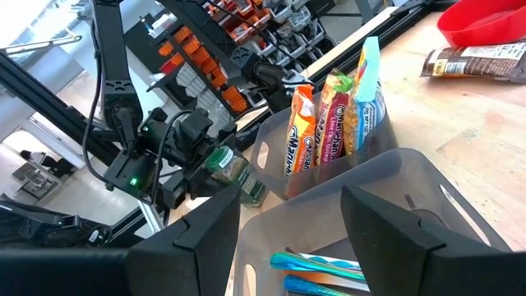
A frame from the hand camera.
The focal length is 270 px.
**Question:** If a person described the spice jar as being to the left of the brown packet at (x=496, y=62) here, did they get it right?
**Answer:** yes

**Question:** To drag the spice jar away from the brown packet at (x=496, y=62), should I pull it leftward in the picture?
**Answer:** yes

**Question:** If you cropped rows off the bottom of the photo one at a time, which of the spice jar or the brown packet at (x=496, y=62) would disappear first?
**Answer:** the spice jar

